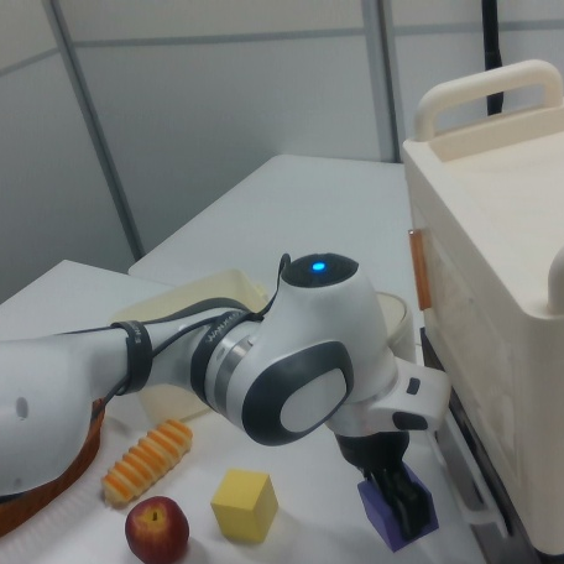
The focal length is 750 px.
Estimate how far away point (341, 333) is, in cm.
66.1
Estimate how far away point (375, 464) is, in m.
0.76
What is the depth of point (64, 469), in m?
0.54
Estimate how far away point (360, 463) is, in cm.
76.6
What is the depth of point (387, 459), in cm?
76.0
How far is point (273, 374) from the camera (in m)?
0.63
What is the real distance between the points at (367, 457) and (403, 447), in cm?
4.0
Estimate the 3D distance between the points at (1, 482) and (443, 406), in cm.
40.4
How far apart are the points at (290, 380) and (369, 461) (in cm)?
18.3
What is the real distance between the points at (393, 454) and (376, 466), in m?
0.02
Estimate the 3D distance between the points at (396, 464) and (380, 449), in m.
0.03
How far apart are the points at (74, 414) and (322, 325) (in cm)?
22.9
